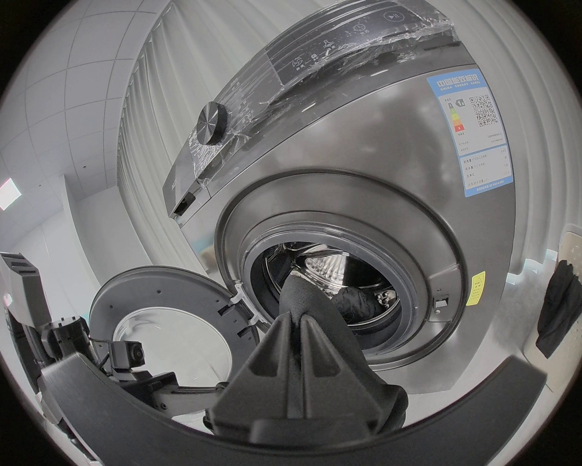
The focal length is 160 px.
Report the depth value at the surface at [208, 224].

about 0.29 meters

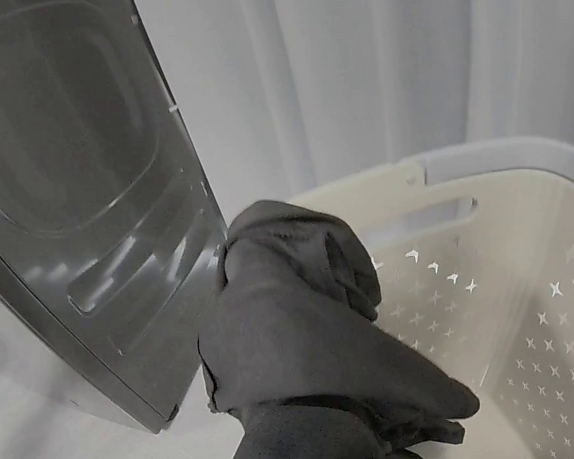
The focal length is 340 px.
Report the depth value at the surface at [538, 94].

about 0.38 meters

